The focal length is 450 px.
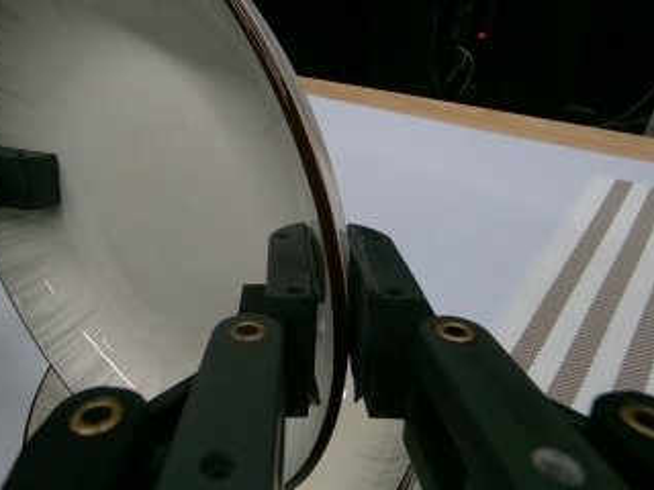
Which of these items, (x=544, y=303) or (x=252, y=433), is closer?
(x=252, y=433)

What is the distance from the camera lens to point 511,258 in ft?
0.99

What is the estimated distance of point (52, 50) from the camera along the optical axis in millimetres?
139

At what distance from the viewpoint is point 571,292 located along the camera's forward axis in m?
0.28

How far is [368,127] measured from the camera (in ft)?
1.56

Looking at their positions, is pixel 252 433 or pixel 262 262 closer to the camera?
pixel 252 433

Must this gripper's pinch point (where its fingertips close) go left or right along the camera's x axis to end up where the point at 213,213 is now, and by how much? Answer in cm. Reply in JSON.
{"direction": "left", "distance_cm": 3.5}

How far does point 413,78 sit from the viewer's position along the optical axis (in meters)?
1.71

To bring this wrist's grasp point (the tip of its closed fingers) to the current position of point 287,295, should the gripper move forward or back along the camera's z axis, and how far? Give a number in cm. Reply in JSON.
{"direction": "back", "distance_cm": 3.8}

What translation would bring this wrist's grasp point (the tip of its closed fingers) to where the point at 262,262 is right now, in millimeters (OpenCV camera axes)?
(-18, -1, 16)

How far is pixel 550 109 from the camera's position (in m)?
1.58

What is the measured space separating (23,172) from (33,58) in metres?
0.04

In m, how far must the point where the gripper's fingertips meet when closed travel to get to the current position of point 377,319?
0.04

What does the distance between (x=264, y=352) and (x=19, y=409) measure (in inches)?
9.55

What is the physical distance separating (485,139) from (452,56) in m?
1.56

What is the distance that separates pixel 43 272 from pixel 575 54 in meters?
1.68

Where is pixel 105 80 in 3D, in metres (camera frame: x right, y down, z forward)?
(-0.073, -0.054, 0.139)

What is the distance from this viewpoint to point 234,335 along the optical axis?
6.8 cm

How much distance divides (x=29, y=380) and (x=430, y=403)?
26.3 cm

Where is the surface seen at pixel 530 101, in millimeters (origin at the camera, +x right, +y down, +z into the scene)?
(715, -511, 1637)

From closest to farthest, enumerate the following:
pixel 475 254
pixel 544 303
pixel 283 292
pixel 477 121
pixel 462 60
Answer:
pixel 283 292
pixel 544 303
pixel 475 254
pixel 477 121
pixel 462 60

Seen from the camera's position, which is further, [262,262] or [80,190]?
[80,190]

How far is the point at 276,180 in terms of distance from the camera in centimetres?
11.1

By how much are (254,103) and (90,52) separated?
72mm

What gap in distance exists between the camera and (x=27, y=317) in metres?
0.18

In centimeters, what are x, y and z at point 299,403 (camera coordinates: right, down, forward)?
(-0.5, 2.8, 7.7)

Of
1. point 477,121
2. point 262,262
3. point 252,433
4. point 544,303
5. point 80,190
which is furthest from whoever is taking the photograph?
point 477,121
